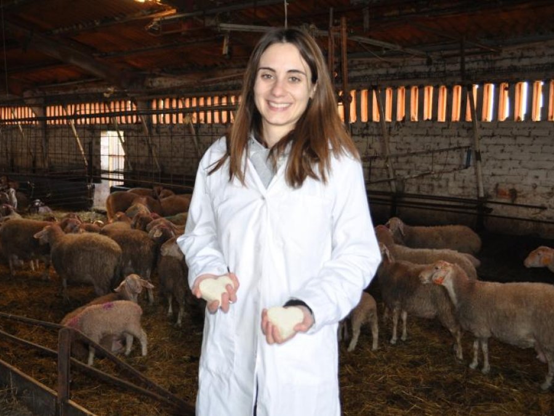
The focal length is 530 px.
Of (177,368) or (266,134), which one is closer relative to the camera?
(266,134)

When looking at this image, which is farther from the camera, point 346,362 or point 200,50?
point 200,50

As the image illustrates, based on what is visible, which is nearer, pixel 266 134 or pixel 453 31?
pixel 266 134

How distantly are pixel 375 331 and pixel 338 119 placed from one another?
4.05 m

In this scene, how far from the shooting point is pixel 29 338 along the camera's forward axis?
5483mm

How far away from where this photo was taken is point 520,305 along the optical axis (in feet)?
16.3

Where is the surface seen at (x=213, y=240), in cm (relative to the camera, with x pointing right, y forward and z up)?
(-24, 202, -12)

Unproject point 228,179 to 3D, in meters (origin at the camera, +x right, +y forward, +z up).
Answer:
(-0.18, 1.95, 0.11)

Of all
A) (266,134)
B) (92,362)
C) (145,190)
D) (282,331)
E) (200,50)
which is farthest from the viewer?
(200,50)

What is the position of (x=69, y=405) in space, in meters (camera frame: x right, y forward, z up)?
(-1.38, 3.51, -1.32)

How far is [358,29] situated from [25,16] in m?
10.9

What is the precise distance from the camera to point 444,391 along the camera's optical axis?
15.4 feet

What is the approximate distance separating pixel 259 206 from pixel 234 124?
38cm

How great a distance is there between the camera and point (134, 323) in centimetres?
508

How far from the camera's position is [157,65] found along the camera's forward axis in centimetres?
1694

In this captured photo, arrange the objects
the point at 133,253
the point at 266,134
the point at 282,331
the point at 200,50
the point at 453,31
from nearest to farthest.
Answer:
the point at 282,331
the point at 266,134
the point at 133,253
the point at 453,31
the point at 200,50

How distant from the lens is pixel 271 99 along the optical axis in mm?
1882

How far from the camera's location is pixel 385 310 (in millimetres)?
6366

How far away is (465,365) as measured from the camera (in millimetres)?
5257

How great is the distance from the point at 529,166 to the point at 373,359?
20.3 ft

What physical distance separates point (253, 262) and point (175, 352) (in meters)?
3.84

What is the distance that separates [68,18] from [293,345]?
15361 mm

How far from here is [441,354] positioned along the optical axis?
18.1 feet
